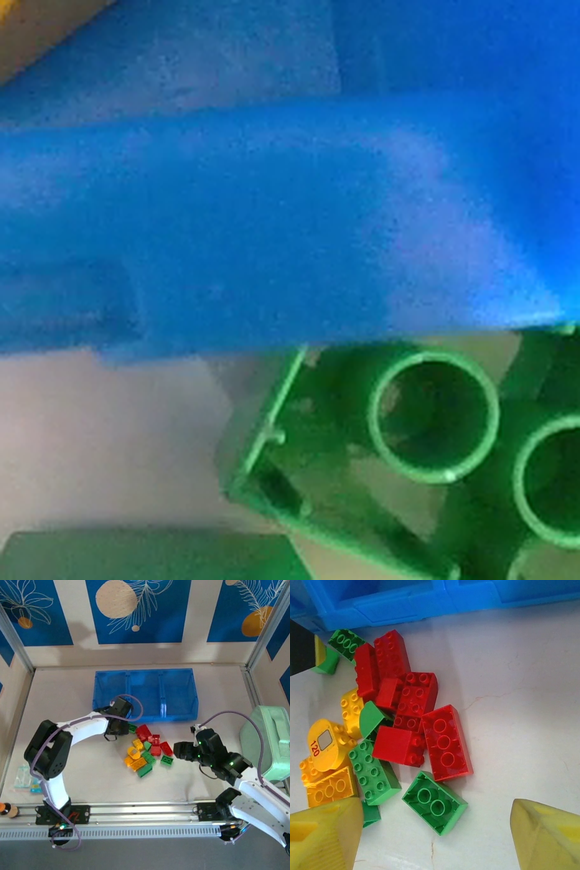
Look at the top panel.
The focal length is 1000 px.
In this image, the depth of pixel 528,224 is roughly 6.4 cm.
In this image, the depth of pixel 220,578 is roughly 9.8 cm.
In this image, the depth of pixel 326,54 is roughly 11.7 cm.
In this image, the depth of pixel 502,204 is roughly 6.4 cm.
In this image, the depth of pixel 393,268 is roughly 6.3 cm.
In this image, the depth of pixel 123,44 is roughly 11.4 cm.
